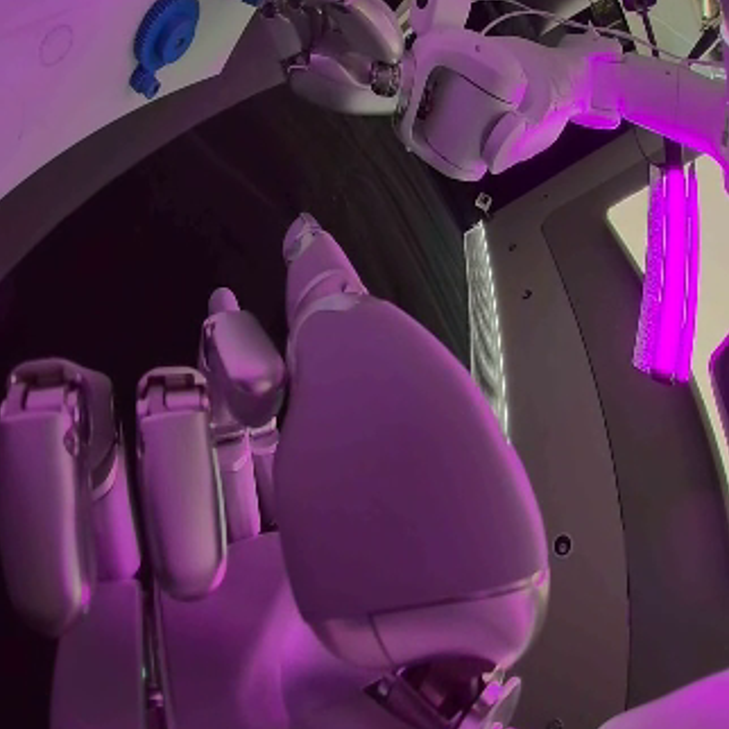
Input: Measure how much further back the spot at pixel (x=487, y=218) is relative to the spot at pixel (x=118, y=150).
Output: 104.3 in.
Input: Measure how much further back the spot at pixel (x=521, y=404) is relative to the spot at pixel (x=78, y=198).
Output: 57.0 in.
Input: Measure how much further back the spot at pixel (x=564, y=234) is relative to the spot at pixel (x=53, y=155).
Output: 77.7 in.
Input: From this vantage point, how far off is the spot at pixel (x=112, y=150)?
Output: 8.6 in.
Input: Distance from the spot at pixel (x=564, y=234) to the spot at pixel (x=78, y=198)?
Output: 108.9 in.
